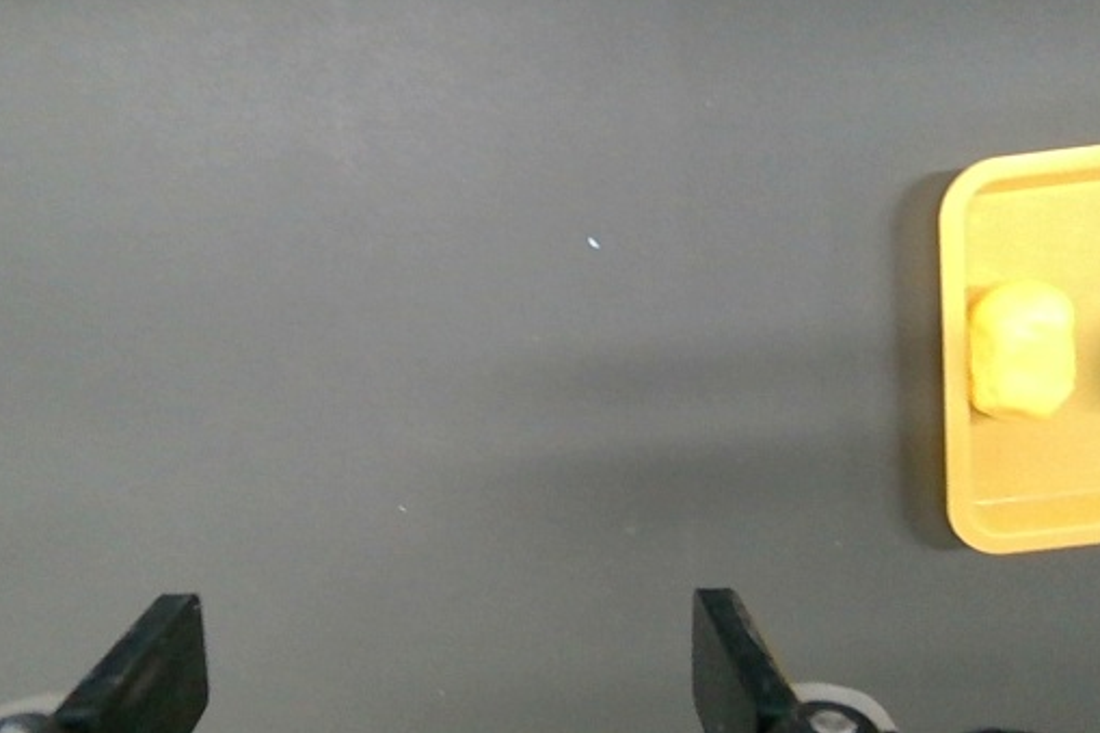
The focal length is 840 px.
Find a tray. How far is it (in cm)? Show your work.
Pixel: (1090, 221)
Edge pixels: (1064, 150), (1064, 545)
Apparent span = 545 − 150 = 395 px
Physical span ≈ 26.3 cm
Depth = focal length × physical span / apparent span = 840 × 26.3 / 395 = 55.9 cm
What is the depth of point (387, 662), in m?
0.60
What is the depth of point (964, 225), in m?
0.52
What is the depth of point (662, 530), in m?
0.58
